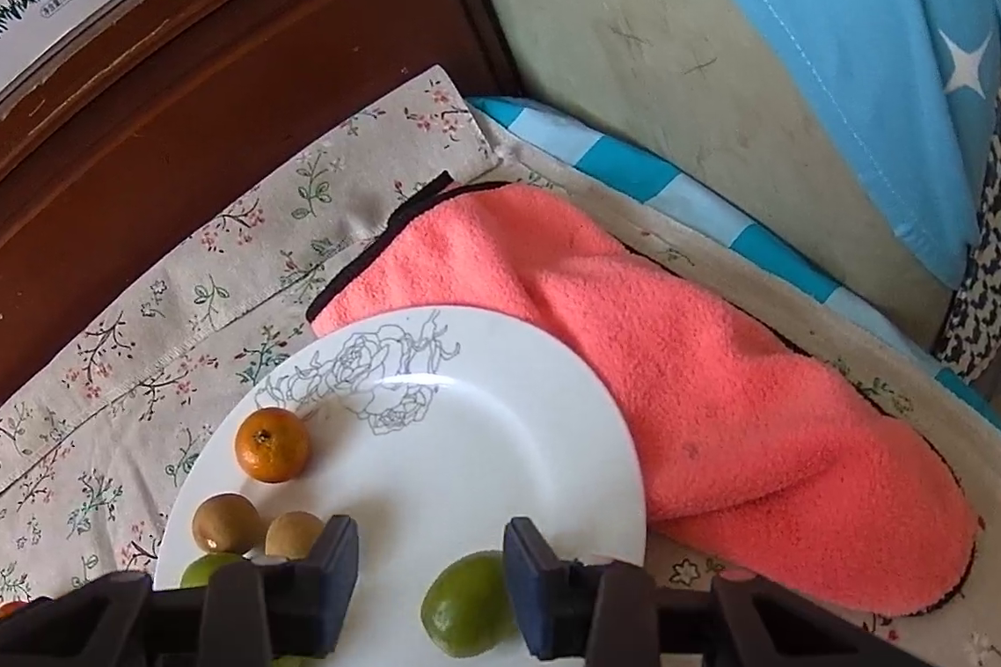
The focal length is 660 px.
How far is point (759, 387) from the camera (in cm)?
19.1
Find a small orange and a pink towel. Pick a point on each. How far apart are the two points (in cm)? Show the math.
Small orange: pixel (269, 443), depth ≈ 25.6 cm
Pink towel: pixel (768, 463), depth ≈ 16.9 cm
Difference in the image plane ≈ 16.0 cm
Depth difference = 25.6 − 16.9 = 8.7 cm
Distance = √(difference in the image plane² + depth difference²) = √(16.0² + 8.7²) = 18.2 cm
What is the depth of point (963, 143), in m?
0.15
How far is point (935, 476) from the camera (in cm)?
14.7
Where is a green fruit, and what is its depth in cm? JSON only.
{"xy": [465, 610], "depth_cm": 17.8}
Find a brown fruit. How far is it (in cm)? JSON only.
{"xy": [284, 534], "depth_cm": 22.7}
